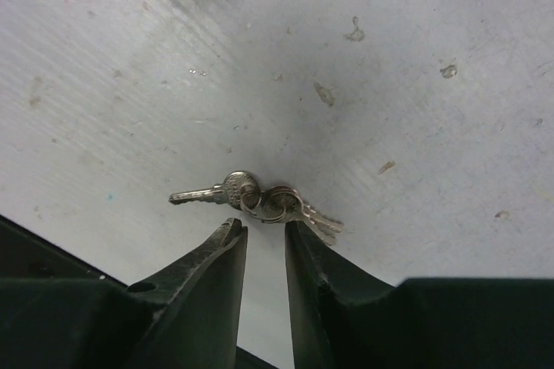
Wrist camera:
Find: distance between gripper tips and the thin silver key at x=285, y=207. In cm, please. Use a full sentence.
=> Measured from the fingertips, the thin silver key at x=285, y=207 is 1.4 cm away.
